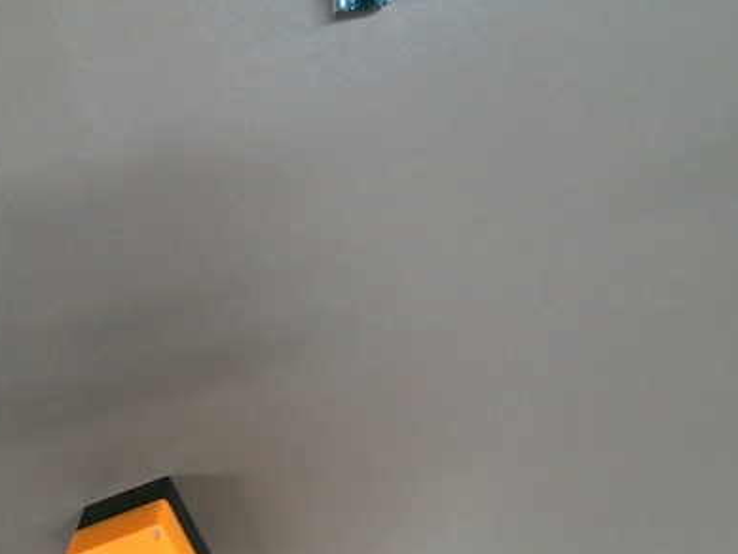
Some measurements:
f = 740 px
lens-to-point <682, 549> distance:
59.6 centimeters
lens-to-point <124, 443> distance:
50.1 centimeters
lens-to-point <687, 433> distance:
56.7 centimeters
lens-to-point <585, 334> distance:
53.2 centimeters
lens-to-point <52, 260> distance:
45.9 centimeters
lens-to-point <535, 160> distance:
49.2 centimeters
